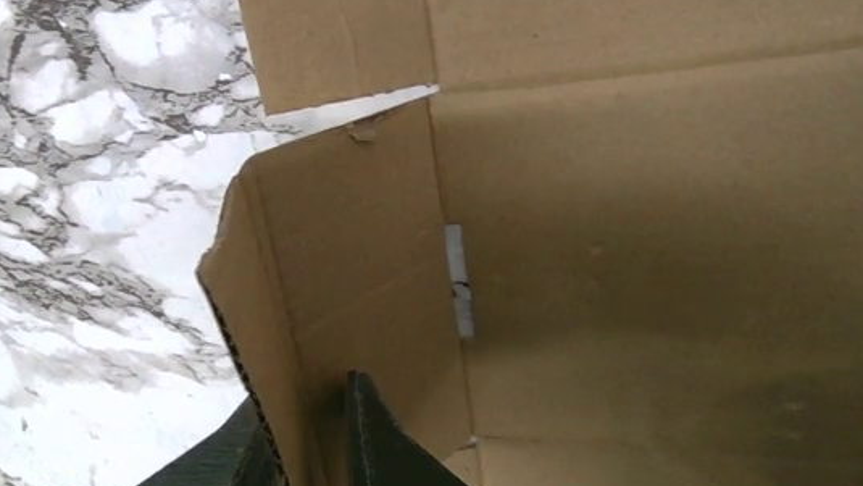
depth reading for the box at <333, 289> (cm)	14.1
